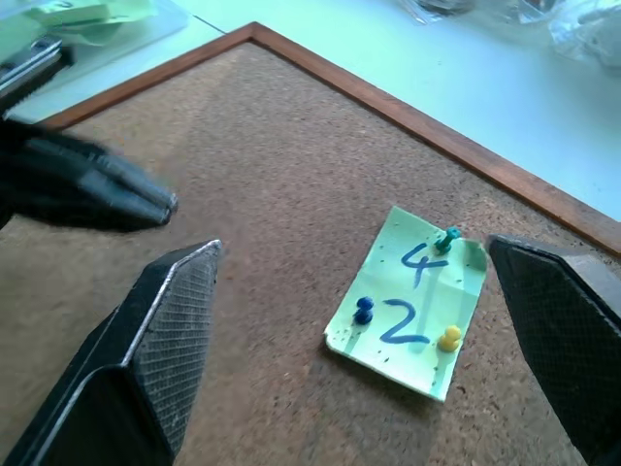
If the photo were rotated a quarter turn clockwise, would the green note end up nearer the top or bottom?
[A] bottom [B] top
A
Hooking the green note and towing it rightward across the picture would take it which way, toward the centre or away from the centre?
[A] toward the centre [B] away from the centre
B
